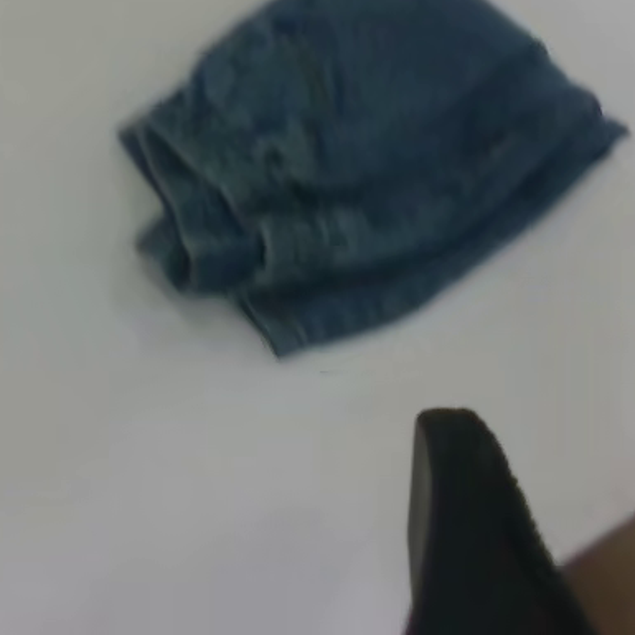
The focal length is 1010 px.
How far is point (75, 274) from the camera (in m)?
0.552
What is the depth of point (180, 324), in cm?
53.4
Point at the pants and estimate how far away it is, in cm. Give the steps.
Location: (373, 124)
Edge pixels: (202, 295), (502, 13)
Apparent size = sqrt((502 - 202)^2 + (295 - 13)^2) = 412 px
True size ≈ 24.4 cm
Distance from the camera = focal length * true size / apparent size = 1010 * 24.4 / 412 = 59.8 cm
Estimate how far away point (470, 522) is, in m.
0.098
